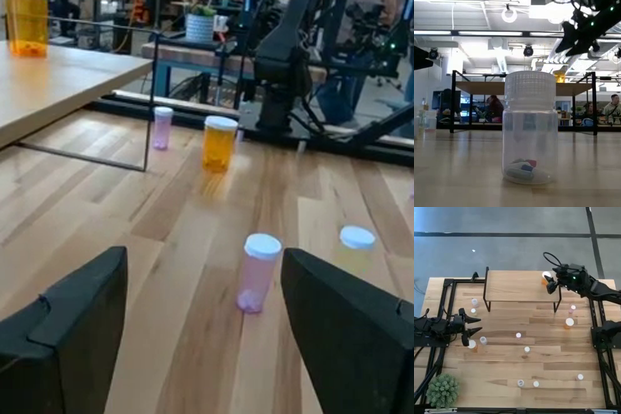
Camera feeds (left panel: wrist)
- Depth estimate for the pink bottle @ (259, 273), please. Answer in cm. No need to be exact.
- 31cm
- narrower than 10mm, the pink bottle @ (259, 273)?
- no
